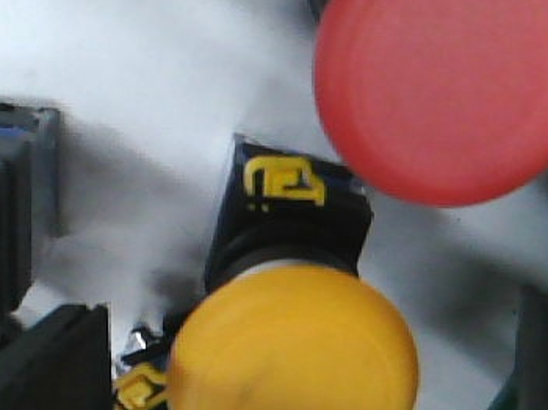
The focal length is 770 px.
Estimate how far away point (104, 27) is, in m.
0.169
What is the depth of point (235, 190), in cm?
15.3
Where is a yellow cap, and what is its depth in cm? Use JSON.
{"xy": [296, 371], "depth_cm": 11.3}
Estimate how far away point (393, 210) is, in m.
0.189
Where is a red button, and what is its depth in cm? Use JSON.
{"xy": [459, 53], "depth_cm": 9.9}
